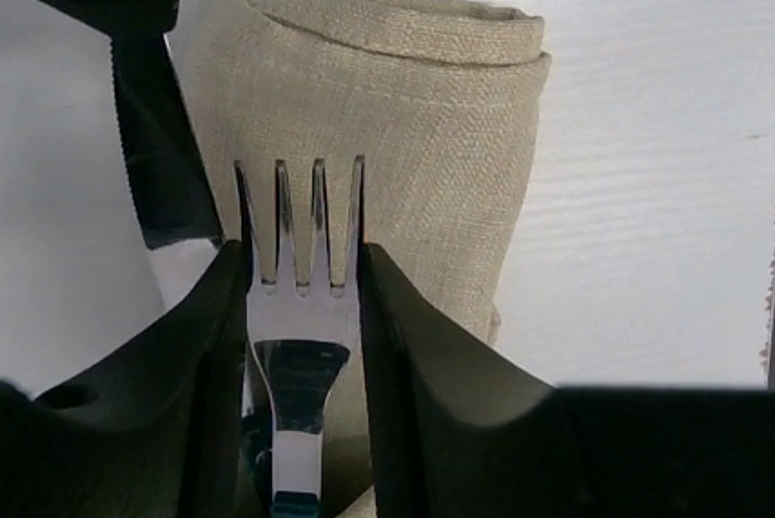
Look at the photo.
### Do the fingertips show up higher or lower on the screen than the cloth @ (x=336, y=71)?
Lower.

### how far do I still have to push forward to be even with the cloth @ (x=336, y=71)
3.6cm.

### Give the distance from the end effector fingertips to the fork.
2.2cm.

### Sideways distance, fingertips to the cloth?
Right: 0.7cm.

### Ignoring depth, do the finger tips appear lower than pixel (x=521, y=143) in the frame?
Yes.

